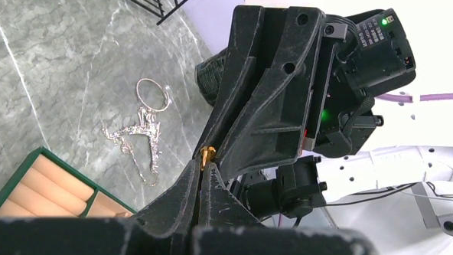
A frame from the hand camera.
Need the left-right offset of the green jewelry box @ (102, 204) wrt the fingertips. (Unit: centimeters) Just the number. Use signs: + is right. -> -11.3
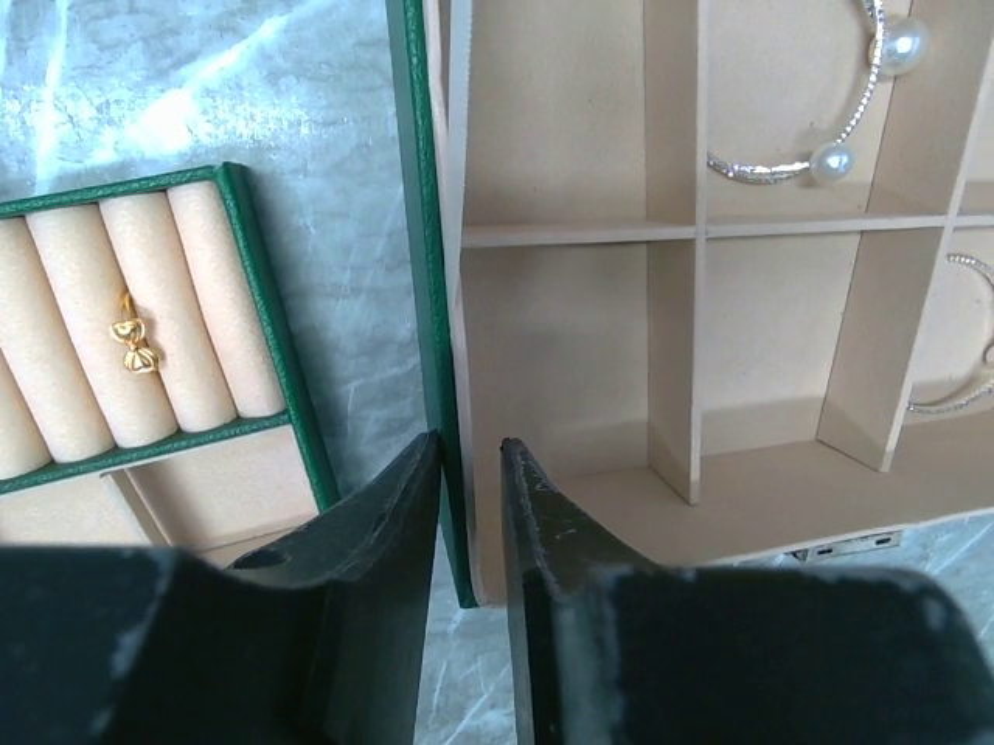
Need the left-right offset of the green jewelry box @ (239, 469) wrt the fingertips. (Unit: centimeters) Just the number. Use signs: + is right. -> -7.3
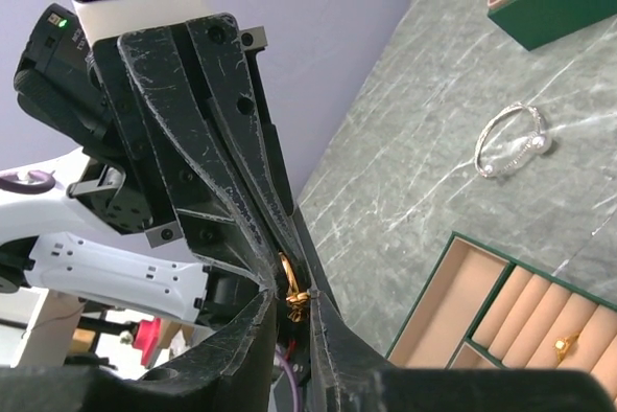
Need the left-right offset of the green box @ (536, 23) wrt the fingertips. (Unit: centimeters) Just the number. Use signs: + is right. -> 19.7
